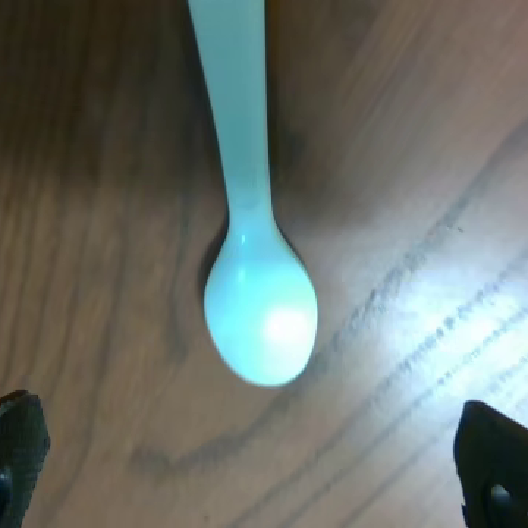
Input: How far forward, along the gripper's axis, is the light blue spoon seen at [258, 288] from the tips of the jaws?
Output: 50 mm.
